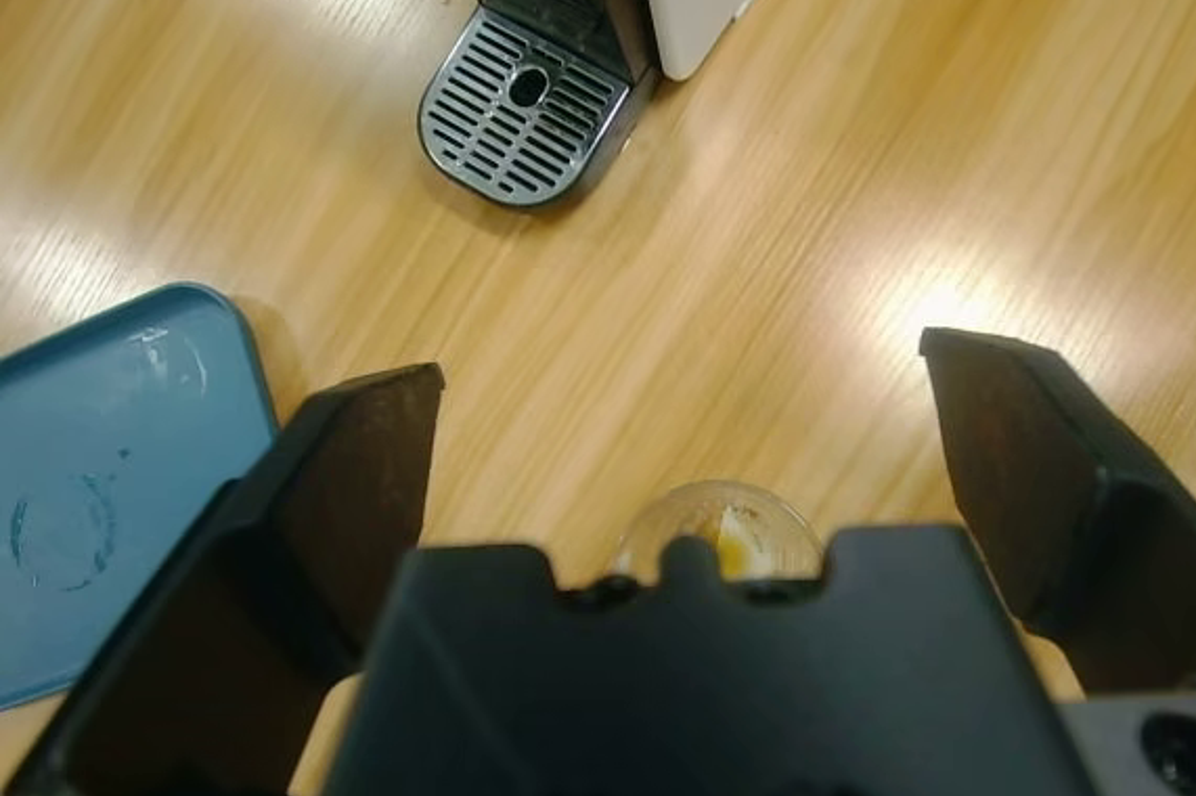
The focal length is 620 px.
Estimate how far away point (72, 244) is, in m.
0.319
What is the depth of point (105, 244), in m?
0.317
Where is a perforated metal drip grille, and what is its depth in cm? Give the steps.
Location: (514, 118)
Edge pixels: (438, 73), (588, 158)
Span in pixels = √((588 − 438)² + (158 − 73)²) = 172 px
True span ≈ 8.0 cm
Depth = focal length × true span ÷ span in pixels = 620 × 8.0 ÷ 172 = 28.8 cm
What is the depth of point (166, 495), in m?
0.302
